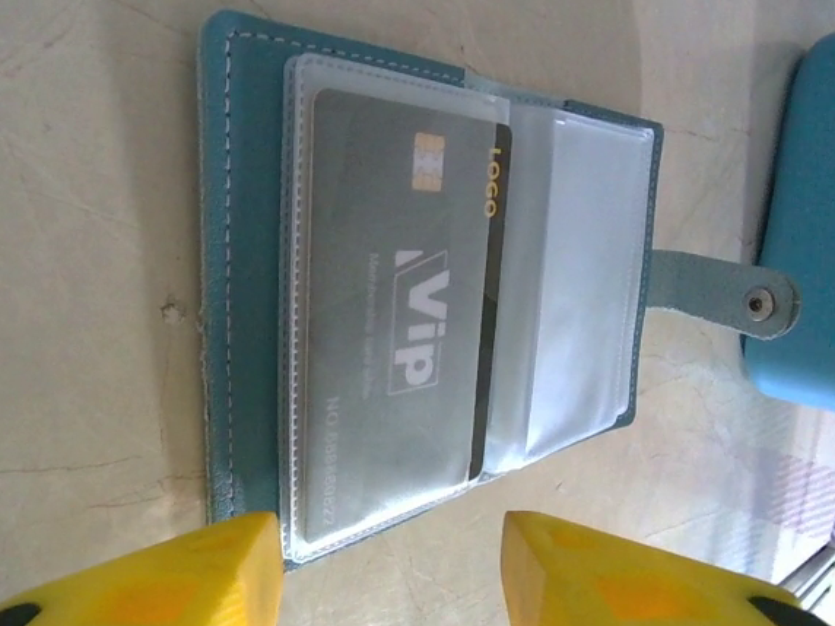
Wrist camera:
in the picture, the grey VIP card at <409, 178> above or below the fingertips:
above
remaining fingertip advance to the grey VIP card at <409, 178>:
4.5 cm
